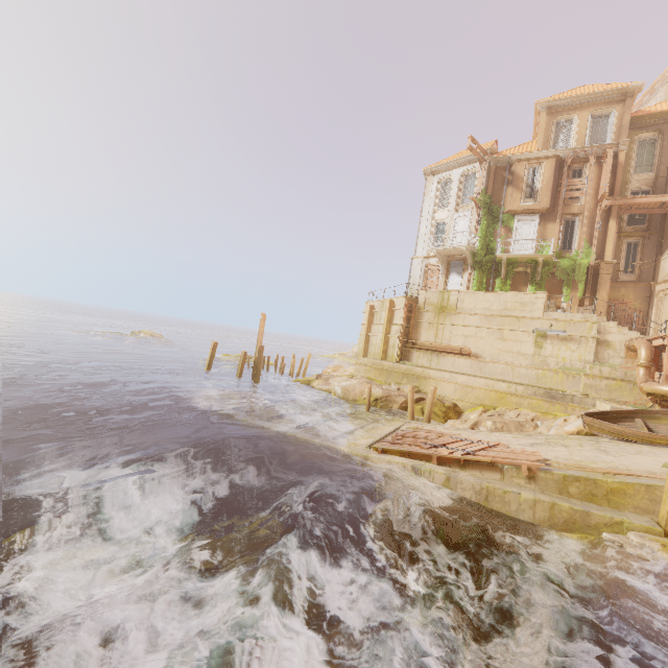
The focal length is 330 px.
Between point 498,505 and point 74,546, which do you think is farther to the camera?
point 498,505

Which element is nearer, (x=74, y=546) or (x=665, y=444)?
(x=74, y=546)

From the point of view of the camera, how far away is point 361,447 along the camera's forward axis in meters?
12.5

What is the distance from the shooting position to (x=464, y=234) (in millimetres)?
28203

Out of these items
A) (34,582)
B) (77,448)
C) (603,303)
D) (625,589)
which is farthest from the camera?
(603,303)

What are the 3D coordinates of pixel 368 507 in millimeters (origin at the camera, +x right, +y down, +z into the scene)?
(996, 4951, 9516)

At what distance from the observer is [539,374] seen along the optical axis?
1956cm

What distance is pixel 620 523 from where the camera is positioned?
8234 mm

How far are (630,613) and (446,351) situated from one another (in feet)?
57.3

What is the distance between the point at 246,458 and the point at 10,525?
20.9 feet

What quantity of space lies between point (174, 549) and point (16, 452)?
306 inches

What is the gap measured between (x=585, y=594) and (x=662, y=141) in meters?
31.2

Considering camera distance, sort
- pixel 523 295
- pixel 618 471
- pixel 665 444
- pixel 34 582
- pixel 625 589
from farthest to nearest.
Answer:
pixel 523 295 → pixel 665 444 → pixel 618 471 → pixel 625 589 → pixel 34 582

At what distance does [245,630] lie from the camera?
187 inches

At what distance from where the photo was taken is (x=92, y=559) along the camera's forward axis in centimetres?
560

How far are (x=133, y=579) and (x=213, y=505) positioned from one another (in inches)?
134

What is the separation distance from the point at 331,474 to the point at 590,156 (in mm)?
28596

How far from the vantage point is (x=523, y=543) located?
28.2 feet

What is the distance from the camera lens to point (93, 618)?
4.69 metres

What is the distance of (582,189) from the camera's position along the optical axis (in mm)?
24484

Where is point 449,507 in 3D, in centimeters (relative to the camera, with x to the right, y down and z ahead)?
(346, 521, 1002)

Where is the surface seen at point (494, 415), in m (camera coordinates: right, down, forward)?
(8.75, 4.47, 18.23)
